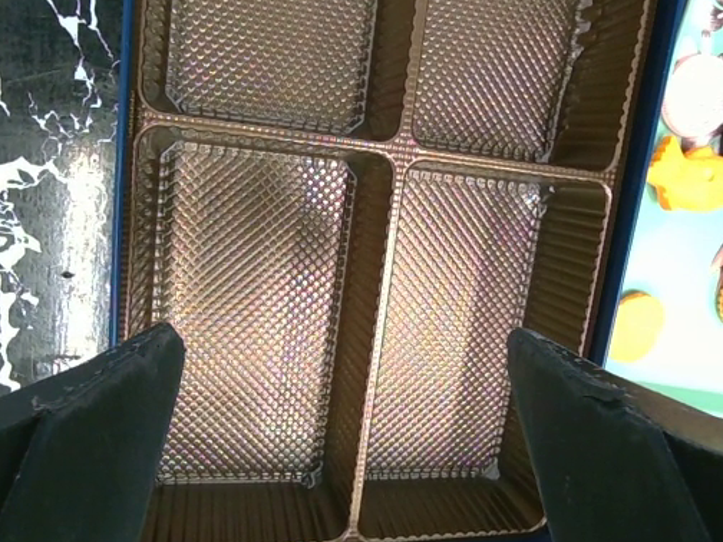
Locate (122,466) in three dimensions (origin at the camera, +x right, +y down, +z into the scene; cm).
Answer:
(-4.8, 3.9, 11.1)

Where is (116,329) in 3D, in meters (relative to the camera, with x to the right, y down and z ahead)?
(-0.088, 0.021, 0.199)

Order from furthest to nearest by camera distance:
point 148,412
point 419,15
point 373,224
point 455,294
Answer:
point 455,294
point 373,224
point 419,15
point 148,412

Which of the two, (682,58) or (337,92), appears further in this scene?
(682,58)

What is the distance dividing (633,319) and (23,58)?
0.344 meters

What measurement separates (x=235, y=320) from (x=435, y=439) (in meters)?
0.127

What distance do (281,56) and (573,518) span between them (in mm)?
213

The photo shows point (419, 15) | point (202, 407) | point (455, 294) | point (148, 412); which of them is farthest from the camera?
point (455, 294)

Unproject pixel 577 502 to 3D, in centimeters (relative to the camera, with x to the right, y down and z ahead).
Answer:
(4.1, 4.4, 10.7)

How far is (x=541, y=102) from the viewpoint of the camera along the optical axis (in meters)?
0.279

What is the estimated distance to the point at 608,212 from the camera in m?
0.248

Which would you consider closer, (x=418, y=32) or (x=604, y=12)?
(x=418, y=32)

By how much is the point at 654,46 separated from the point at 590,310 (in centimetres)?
11.6

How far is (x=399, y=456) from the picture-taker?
301mm

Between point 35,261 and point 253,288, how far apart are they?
10.2 cm

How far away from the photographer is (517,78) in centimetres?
27.3

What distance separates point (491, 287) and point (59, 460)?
237mm

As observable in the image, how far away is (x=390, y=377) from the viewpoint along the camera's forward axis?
0.290m

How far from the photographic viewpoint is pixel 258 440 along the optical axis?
28.0 cm

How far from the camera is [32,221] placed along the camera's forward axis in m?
0.252

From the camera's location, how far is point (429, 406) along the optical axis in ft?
0.983

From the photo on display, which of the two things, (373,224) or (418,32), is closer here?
(418,32)

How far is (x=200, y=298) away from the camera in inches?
10.18
